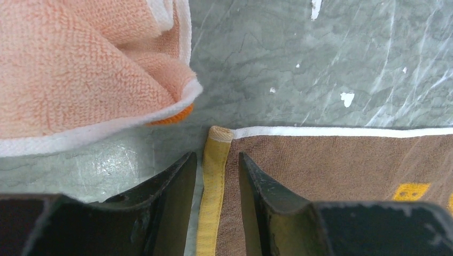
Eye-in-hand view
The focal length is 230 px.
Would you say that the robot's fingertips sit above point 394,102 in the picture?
nope
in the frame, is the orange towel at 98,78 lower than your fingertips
nope
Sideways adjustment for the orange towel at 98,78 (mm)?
34 mm to the left
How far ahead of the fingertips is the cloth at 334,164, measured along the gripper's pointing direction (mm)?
18 mm
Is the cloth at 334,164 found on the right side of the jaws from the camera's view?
yep
